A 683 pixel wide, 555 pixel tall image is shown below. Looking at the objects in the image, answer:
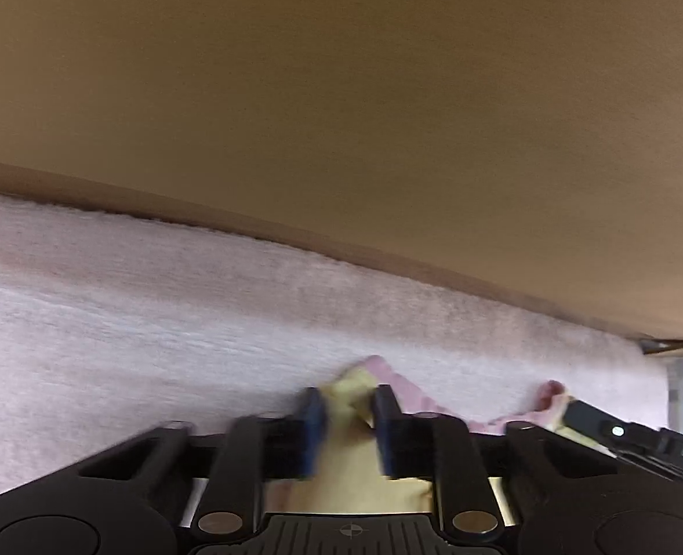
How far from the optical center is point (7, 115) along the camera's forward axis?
7.4 cm

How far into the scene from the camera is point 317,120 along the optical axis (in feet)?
0.277

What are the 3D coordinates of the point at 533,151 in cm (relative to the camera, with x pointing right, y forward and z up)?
(4.2, 8.6, 2.8)

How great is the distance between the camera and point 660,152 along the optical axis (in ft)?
0.243

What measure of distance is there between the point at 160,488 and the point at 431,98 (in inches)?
3.45

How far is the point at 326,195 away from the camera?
120mm

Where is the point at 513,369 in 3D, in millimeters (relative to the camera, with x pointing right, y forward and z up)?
(101, 238, -54)

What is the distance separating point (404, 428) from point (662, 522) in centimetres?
6.4

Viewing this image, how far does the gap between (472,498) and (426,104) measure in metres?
0.071

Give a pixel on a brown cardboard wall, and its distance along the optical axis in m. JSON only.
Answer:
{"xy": [330, 102], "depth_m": 0.078}

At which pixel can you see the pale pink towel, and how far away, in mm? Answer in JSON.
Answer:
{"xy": [69, 334], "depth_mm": 124}

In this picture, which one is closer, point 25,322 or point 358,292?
point 25,322

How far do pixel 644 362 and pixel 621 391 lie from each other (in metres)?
0.082

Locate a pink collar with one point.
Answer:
[400,384]

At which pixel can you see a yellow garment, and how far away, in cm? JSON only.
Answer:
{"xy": [356, 456], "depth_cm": 15.8}

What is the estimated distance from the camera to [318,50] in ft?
0.211

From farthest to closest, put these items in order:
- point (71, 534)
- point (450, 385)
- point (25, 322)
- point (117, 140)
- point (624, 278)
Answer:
point (450, 385), point (624, 278), point (25, 322), point (117, 140), point (71, 534)

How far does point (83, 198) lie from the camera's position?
12.1cm

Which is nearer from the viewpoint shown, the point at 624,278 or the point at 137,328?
the point at 137,328

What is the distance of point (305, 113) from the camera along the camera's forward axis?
0.271 feet

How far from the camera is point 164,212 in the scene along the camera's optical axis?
0.447 feet
